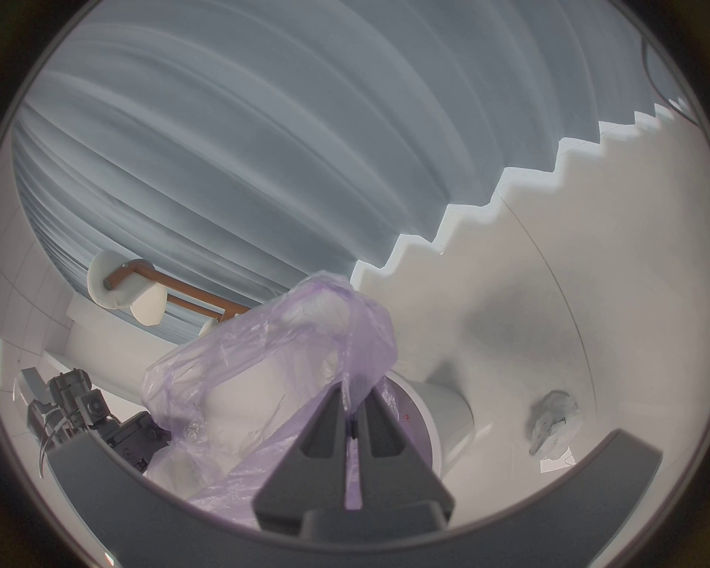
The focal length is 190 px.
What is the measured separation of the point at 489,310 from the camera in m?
0.355

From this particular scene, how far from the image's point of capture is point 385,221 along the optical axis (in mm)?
575

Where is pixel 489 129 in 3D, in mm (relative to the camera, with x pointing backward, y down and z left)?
(-286, -335, -290)

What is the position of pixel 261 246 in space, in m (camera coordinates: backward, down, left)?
(-0.548, -0.121, 0.285)

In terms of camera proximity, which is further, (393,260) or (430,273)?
(393,260)

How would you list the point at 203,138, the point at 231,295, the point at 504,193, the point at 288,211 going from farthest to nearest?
the point at 231,295, the point at 288,211, the point at 504,193, the point at 203,138

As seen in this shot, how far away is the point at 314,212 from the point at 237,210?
23.3cm

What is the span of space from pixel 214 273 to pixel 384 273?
2.388 ft

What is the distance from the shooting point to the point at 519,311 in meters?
0.305

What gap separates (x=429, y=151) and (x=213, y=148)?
0.507 metres

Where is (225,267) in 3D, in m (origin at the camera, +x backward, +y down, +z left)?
(-0.668, -0.070, 0.509)

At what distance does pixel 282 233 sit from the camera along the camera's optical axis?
22.22 inches

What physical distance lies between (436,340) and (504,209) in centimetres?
37.6

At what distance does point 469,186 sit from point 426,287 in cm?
29.9

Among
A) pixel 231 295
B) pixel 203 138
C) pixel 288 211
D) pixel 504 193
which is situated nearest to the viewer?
pixel 203 138

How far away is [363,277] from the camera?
2.402 feet

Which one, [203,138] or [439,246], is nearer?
[203,138]

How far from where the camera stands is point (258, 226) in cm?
52.1

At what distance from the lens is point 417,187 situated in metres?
0.413

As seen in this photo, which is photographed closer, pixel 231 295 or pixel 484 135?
pixel 484 135

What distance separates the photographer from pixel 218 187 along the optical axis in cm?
43.3

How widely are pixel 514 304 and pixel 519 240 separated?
0.506ft

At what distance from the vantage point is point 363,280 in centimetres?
73.0
